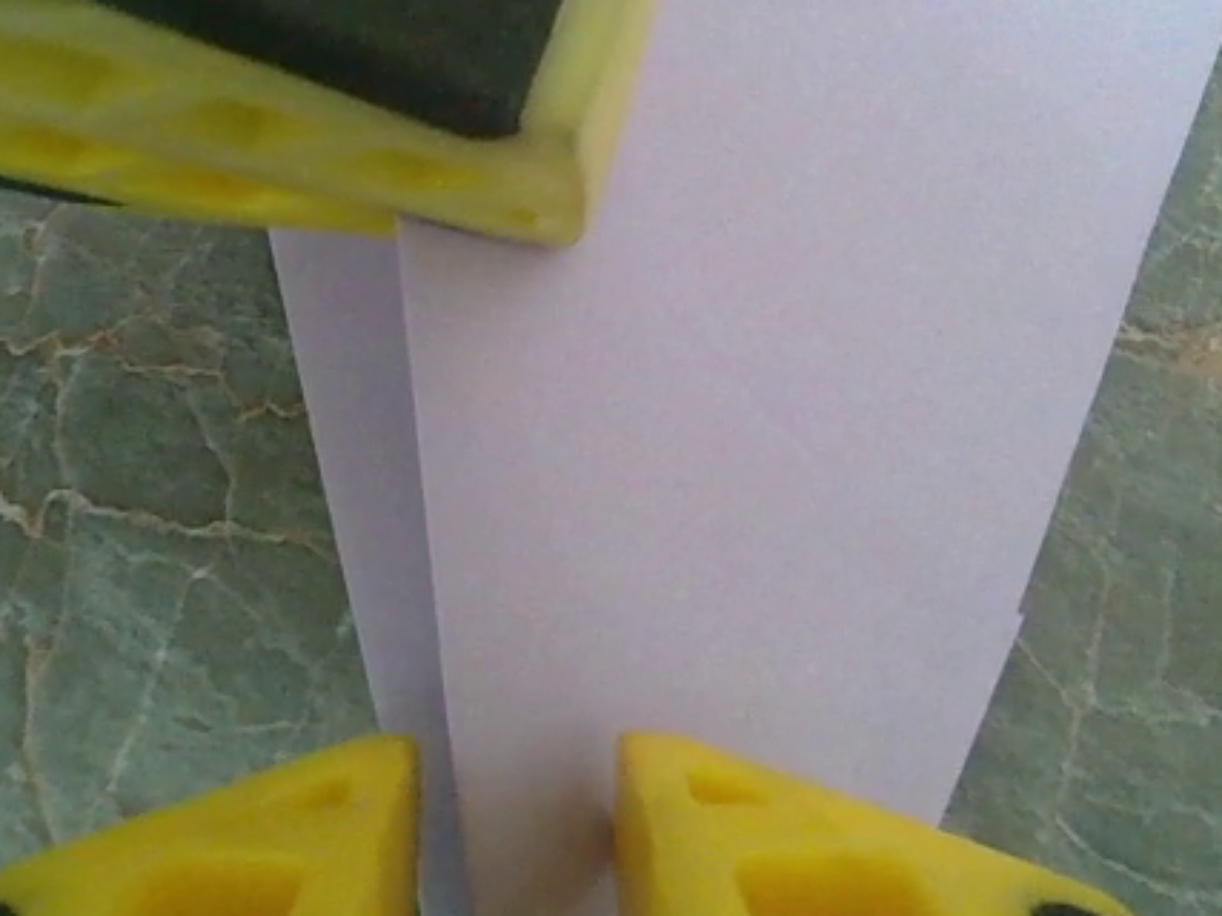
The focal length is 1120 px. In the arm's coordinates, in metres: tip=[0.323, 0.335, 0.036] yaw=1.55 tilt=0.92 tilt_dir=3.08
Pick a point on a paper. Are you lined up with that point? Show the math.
Paper: at (948, 233)
Spot straight below the gripper: (516, 796)
Offset right in the picture ≈ 0.055 m
Offset up in the picture ≈ 0.067 m
Picture right, in the arm's axes = (cos(yaw), sin(yaw)) = (cos(1.55), sin(1.55)) = (0.021, 1.000)
Picture up, in the arm's axes = (-sin(yaw), cos(yaw)) = (-1.000, 0.021)
Move = offset right · picture right + offset up · picture up = 0.055 · (0.021, 1.000) + 0.067 · (-1.000, 0.021) = (-0.066, 0.056) m
Goal = tip + move = (0.323, 0.335) + (-0.066, 0.056) = (0.257, 0.391) m
Distance to move = √((-0.066)² + 0.056²) = 0.087 m
Lined up (within 0.02 m)? 0.087 ≥ 0.02, so no
